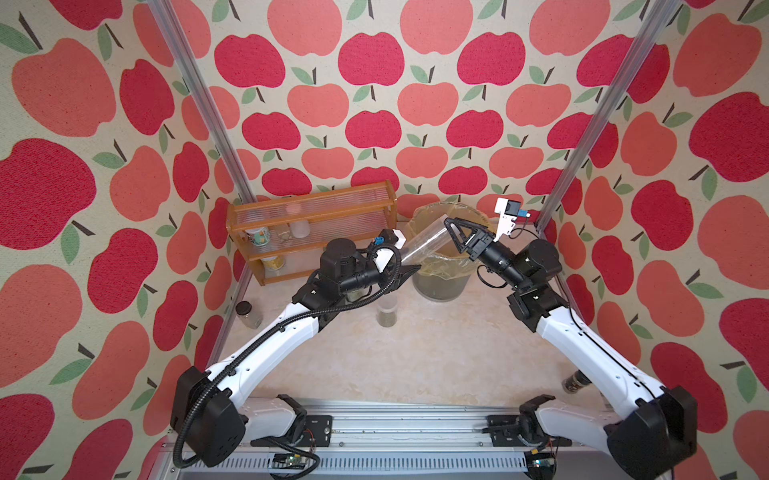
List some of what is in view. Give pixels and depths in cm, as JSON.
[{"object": "small glass jar on shelf", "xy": [285, 238], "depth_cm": 96.5}, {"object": "white bottle on shelf", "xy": [300, 229], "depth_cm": 96.9}, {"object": "small black lid spice jar", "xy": [253, 320], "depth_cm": 91.0}, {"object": "yellow container lower shelf", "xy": [272, 263], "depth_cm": 103.8}]
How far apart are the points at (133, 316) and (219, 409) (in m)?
0.422
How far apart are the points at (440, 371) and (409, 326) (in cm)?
16.4
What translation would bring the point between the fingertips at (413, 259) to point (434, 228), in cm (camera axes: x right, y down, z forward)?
4.2, -7.0, -3.9
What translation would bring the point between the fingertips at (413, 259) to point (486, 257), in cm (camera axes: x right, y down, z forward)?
14.4, -0.6, -8.1
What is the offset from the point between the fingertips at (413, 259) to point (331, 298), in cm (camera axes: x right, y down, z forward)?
-17.1, 7.2, -13.6
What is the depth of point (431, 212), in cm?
91.9
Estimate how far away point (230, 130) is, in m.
0.950
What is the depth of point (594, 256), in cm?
95.4
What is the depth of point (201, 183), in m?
0.880
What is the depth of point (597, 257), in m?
0.939
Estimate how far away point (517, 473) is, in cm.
70.2
